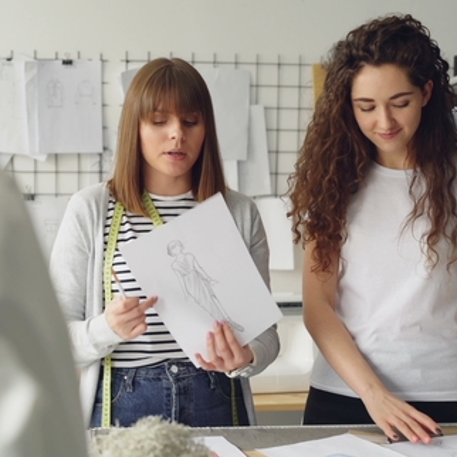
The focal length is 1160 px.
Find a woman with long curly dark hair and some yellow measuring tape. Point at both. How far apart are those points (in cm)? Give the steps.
Woman with long curly dark hair: pixel (399, 241), depth ≈ 273.8 cm
Yellow measuring tape: pixel (111, 297), depth ≈ 269.9 cm
Offset across the image ≈ 69.0 cm
Depth offset = 273.8 - 269.9 = 3.9 cm
Distance = sqrt(offset across the image^2 + depth offset^2) = sqrt(69.0^2 + 3.9^2) = 69.1 cm
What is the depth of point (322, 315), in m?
2.72
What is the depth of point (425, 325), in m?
2.69
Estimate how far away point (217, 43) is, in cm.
408.0
